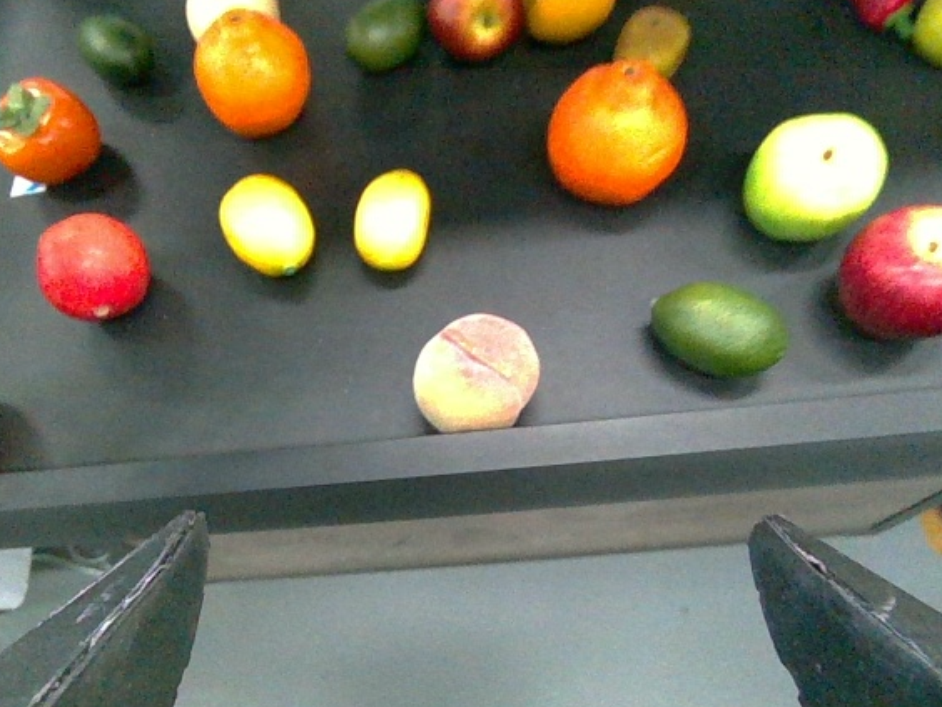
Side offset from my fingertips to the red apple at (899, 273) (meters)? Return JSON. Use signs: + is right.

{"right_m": 0.268}

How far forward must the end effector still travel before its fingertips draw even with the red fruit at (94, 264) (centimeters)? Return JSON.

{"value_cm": 36.1}

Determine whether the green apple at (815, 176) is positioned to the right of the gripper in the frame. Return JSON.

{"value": true}

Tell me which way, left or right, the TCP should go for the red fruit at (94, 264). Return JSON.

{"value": "left"}

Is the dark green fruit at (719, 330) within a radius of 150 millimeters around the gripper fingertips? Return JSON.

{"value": false}

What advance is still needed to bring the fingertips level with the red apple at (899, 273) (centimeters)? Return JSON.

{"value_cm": 28.8}

